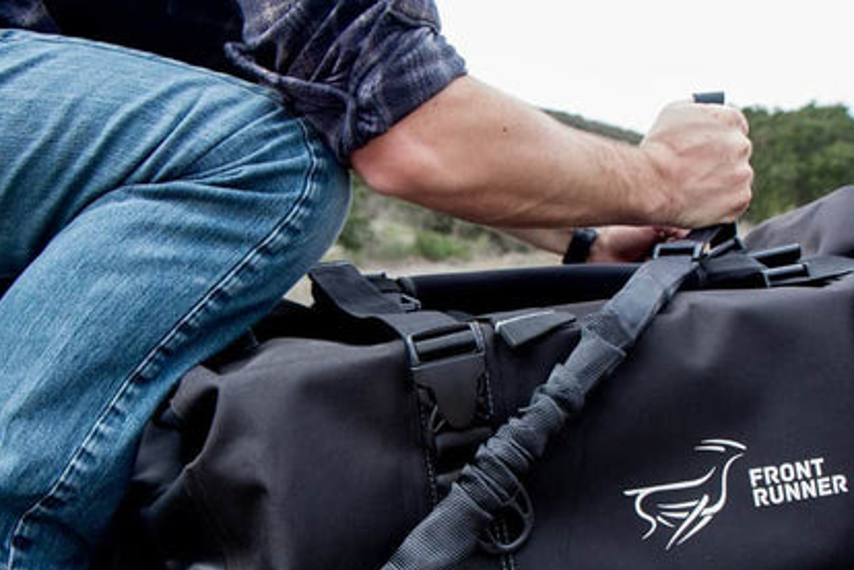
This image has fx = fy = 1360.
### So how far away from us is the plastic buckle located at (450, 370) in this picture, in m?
The depth is 0.90 metres.

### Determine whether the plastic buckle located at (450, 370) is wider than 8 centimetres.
no

